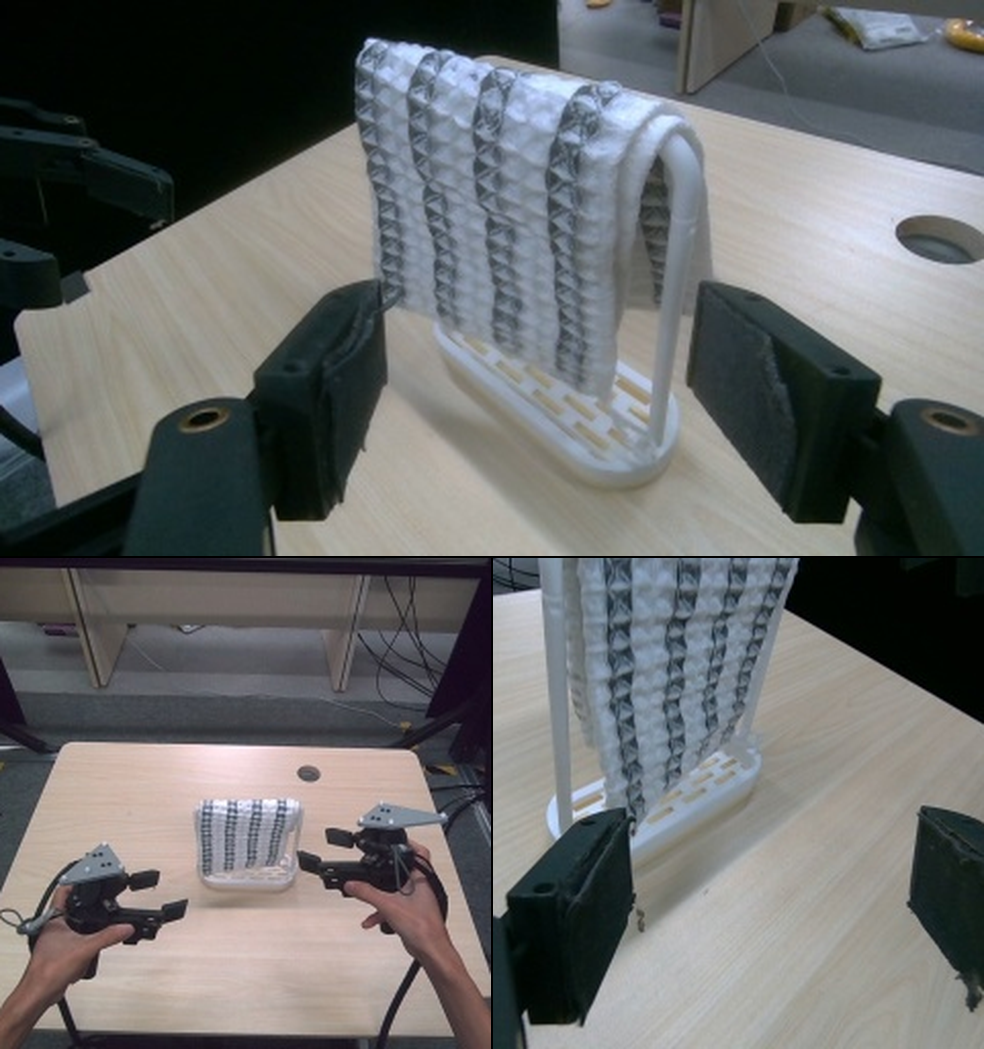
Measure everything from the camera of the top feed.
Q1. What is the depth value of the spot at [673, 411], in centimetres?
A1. Depth: 26 cm.

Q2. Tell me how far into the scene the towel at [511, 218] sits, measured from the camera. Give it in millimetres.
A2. Maybe 190 mm.

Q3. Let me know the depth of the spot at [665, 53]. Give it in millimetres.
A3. About 1922 mm.

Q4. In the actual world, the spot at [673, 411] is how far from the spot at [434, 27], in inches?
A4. It's about 50 in.

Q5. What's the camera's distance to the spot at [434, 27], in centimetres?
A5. Roughly 128 cm.

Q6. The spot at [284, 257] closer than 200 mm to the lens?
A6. No

